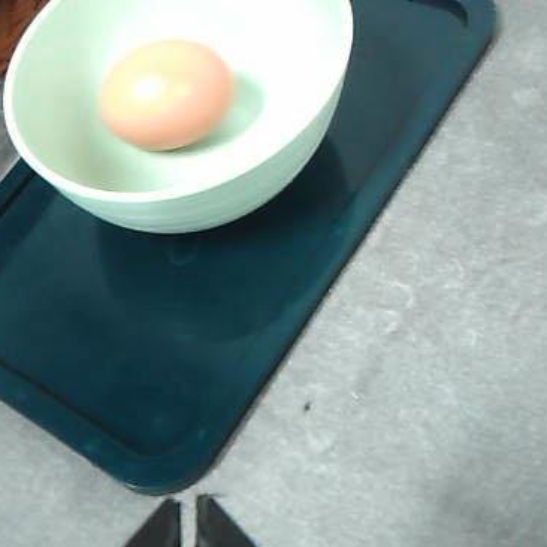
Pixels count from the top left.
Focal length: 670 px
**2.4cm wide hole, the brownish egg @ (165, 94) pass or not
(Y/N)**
N.

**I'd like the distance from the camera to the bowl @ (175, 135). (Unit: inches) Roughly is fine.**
Around 11in.

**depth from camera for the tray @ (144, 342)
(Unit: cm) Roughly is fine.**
Around 27cm.

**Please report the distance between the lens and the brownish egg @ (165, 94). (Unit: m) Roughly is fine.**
Around 0.27m.

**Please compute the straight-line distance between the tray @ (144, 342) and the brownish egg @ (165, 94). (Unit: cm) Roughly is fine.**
Around 10cm.

